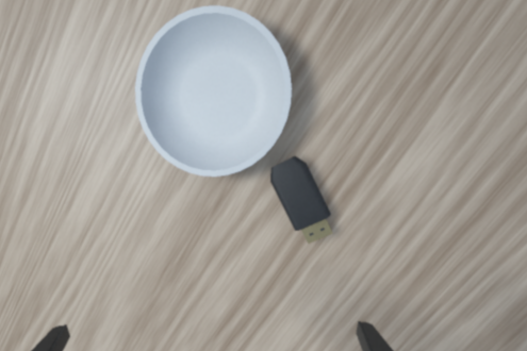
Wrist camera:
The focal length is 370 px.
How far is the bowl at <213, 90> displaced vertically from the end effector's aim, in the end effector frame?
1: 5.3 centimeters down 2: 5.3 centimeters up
2
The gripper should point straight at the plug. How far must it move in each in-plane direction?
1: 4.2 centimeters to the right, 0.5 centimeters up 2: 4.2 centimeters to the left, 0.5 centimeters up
1
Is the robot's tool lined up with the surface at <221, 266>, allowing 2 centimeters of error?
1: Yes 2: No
2
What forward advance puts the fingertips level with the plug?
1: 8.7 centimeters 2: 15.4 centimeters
1
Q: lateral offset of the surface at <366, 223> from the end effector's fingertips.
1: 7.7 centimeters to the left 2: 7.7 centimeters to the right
2
